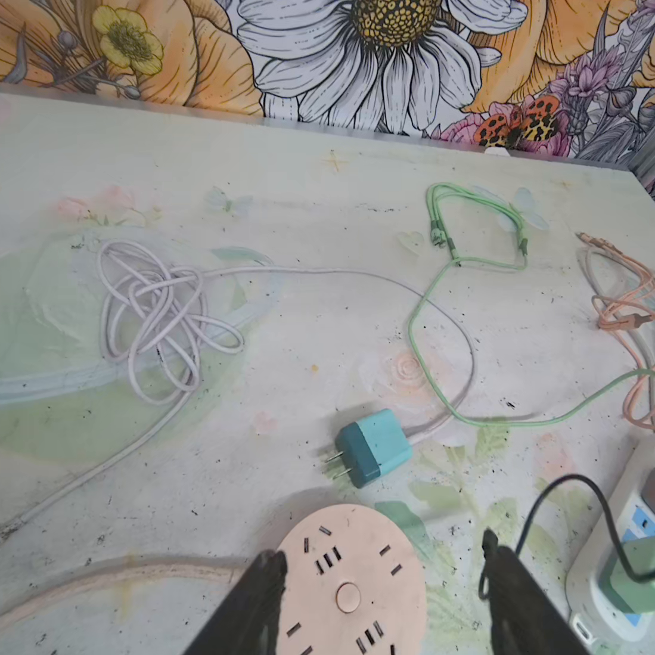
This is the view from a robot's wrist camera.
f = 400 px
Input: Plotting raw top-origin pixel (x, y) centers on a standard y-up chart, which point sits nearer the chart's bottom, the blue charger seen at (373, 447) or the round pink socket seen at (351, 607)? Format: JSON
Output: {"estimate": "the blue charger"}
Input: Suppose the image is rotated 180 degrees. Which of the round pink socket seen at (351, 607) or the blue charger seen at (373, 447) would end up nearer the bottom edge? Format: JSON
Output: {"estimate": "the blue charger"}
